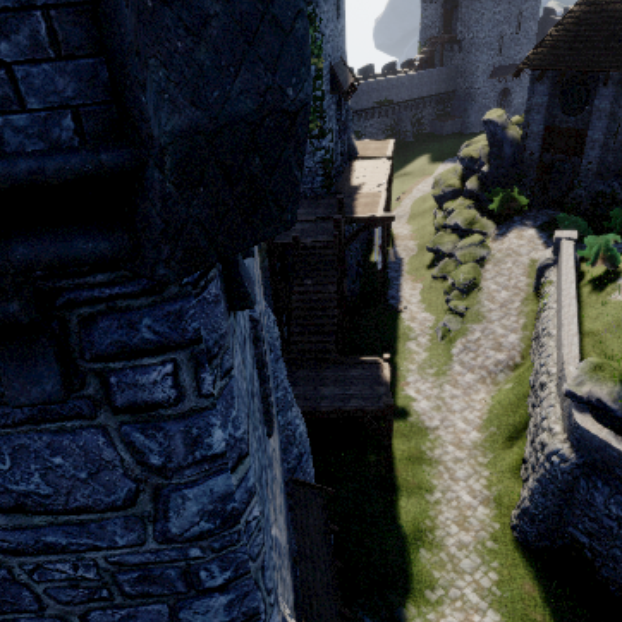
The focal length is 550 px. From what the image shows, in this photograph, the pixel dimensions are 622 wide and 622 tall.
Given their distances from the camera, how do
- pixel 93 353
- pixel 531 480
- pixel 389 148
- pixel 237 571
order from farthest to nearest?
pixel 389 148 → pixel 531 480 → pixel 237 571 → pixel 93 353

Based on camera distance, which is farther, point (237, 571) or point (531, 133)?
point (531, 133)

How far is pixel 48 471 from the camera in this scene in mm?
3505

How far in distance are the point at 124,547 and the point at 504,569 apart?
606 inches

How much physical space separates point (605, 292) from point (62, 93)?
82.5ft

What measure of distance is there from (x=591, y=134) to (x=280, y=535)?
31.9 meters

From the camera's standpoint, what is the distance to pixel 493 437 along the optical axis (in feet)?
68.2

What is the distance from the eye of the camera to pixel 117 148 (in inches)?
87.8

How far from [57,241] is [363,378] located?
18215 millimetres

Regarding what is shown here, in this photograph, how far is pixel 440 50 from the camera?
232 feet

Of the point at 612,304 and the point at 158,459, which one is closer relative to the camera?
the point at 158,459

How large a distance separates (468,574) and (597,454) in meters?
5.35

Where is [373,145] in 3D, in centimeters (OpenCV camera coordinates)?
(429, -1097, 4041)

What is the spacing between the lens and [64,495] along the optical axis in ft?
11.8

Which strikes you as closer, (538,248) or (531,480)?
(531,480)

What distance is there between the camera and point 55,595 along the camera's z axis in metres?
4.05

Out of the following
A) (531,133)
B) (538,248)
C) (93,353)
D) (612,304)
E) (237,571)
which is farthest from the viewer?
(531,133)

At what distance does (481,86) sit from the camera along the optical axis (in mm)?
70540

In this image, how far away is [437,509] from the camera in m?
18.4

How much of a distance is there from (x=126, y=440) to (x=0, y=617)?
2.23 metres

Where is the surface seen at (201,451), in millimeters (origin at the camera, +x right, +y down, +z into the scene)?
(-743, 962, 3619)

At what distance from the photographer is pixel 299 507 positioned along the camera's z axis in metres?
12.6

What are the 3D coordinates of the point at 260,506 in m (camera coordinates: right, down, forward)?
(-0.45, 1.73, 4.63)
